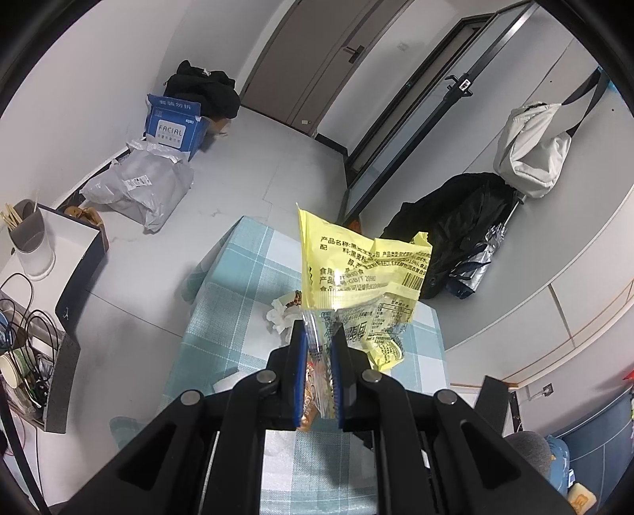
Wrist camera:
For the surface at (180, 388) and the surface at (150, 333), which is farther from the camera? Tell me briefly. The surface at (150, 333), it's more distant.
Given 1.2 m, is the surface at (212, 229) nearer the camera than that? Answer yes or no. yes
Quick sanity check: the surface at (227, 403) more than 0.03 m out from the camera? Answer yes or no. yes
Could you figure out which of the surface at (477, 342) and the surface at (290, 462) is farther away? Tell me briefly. The surface at (477, 342) is the farther one.
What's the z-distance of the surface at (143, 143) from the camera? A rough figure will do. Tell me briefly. I'd say 0.75 m.
